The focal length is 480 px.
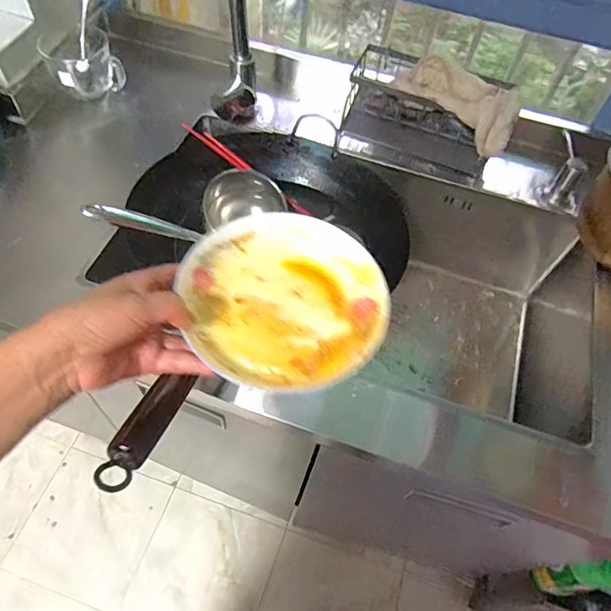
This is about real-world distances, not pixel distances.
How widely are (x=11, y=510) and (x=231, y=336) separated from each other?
112.3cm

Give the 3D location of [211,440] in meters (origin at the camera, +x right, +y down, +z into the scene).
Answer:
(-0.248, 0.358, 1.259)

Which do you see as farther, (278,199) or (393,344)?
(393,344)

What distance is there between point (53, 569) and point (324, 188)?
107.6 centimetres

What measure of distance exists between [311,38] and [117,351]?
1.292 metres

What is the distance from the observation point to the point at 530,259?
868 mm

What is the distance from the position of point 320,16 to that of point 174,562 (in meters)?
1.448

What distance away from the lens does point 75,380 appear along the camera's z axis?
0.320 meters

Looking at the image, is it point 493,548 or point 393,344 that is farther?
point 493,548

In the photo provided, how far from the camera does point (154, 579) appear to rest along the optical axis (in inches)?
43.82

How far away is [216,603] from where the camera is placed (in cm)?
109.8

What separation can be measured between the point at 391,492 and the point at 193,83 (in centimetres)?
103.7

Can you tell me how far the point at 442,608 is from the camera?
44.01 inches

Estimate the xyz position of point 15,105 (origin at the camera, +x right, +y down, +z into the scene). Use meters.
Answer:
(-0.451, -0.311, 0.754)

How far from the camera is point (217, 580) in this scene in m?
1.119

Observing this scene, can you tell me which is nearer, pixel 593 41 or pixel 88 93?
pixel 593 41

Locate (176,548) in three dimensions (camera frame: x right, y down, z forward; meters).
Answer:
(-0.314, 0.590, 1.144)

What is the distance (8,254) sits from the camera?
87.8 centimetres

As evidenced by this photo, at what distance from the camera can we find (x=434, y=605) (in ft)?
3.687

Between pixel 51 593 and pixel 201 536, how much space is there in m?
0.357

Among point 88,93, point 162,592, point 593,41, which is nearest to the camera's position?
point 593,41

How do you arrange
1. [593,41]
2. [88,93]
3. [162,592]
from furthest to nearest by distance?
1. [162,592]
2. [88,93]
3. [593,41]

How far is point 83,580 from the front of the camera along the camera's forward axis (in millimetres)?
1104
